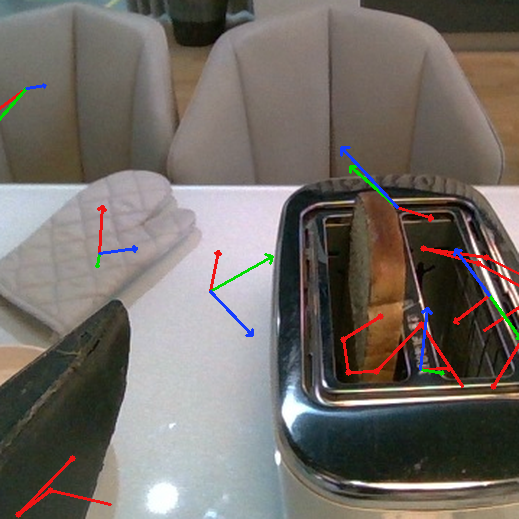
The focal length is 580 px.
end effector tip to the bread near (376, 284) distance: 20.5 cm
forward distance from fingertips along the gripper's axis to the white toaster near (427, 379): 12.7 cm
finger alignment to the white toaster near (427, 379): 4.6 cm to the right, then 15.3 cm down
